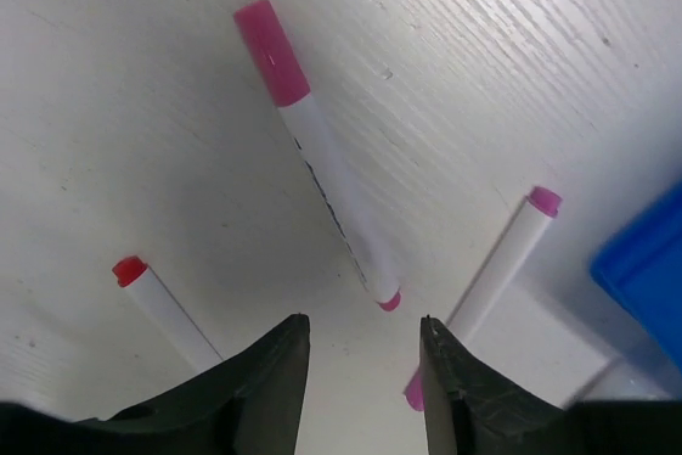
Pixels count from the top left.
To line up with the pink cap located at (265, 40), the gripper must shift left.
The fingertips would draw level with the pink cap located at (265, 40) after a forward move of 7.1cm.
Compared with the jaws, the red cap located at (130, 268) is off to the left.
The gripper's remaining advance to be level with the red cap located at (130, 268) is 4.1cm.
